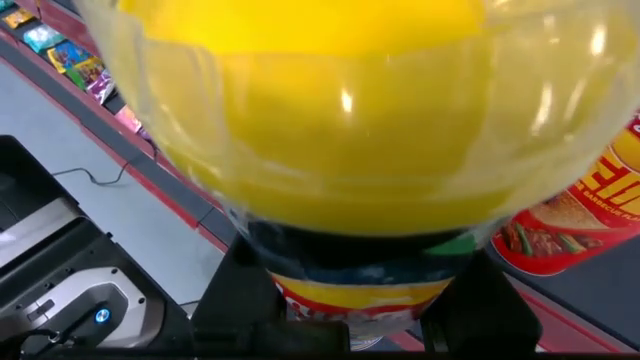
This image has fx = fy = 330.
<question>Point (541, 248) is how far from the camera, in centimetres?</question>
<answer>Estimated at 21.5 centimetres.</answer>
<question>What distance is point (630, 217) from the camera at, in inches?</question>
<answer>The depth is 6.3 inches.</answer>
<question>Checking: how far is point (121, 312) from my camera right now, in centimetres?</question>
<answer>Somewhere near 39.7 centimetres.</answer>
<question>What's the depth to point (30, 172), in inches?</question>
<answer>19.4 inches from the camera.</answer>
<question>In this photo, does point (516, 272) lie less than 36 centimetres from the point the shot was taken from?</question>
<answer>Yes.</answer>
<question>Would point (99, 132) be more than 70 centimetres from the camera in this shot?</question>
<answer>Yes.</answer>
